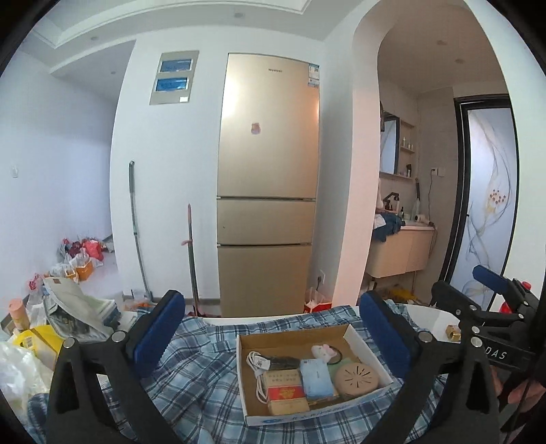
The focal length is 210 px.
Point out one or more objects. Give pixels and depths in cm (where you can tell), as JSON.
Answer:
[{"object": "cardboard box", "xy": [309, 415]}, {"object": "gold fridge", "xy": [268, 184], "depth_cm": 105.0}]

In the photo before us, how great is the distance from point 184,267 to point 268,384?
1.495 meters

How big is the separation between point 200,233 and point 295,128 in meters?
1.018

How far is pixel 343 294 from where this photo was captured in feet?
4.735

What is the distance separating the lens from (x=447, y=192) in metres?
1.488

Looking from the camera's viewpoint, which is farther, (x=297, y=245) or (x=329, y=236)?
(x=329, y=236)

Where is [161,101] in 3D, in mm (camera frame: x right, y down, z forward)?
(-851, -984, 1213)

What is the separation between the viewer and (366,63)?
1034 mm

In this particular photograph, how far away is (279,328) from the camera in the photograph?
45.0 cm

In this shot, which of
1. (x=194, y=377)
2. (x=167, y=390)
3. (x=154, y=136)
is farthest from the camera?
(x=154, y=136)

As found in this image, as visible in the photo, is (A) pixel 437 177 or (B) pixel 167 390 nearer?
(B) pixel 167 390

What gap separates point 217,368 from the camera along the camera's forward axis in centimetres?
30.7

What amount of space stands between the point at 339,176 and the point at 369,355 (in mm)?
1231

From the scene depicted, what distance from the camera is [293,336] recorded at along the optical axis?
0.387 metres

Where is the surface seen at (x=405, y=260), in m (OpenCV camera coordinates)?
(1.112, 0.255, 1.501)

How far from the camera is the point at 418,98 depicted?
5.309 feet

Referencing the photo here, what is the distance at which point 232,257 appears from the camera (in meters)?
1.101

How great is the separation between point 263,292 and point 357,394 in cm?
97.8
